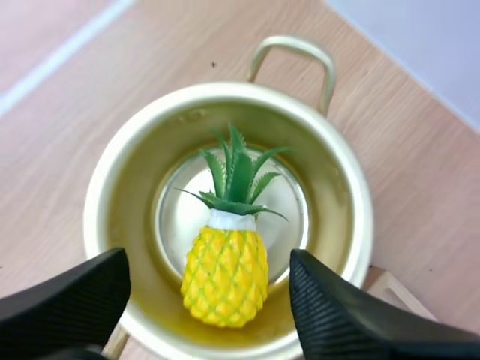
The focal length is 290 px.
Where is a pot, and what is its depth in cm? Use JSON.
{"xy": [137, 211], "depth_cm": 20.5}
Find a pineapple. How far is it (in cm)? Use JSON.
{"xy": [226, 277], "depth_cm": 17.4}
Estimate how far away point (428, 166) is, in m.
0.24
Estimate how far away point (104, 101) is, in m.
0.25
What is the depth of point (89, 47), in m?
0.26
